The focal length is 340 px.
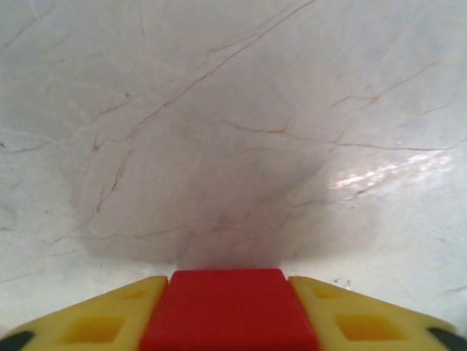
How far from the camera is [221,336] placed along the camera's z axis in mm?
64

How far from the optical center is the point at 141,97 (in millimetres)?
84

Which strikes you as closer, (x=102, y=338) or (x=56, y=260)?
(x=102, y=338)

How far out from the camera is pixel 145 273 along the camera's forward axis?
0.345 feet

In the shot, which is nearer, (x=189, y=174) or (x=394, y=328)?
(x=394, y=328)

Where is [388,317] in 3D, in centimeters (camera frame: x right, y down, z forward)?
(3.1, 2.8, 6.9)

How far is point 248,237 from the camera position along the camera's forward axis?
101mm

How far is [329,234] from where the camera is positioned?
0.332 ft

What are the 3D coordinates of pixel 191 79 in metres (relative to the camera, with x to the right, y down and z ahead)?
(-0.011, -0.024, 0.083)

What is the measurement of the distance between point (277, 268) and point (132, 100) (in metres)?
0.065

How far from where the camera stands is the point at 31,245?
10.0cm

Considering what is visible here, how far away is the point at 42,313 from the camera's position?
0.361 feet

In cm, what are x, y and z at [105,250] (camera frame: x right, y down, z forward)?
(-3.9, 2.2, 10.1)

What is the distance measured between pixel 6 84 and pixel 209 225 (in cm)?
6.4

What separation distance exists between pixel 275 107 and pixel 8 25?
0.220 feet

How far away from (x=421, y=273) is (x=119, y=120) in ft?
0.332

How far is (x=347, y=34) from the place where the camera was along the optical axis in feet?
0.263

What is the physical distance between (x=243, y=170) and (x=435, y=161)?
52 mm

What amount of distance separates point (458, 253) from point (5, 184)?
135 millimetres

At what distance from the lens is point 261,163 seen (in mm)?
92
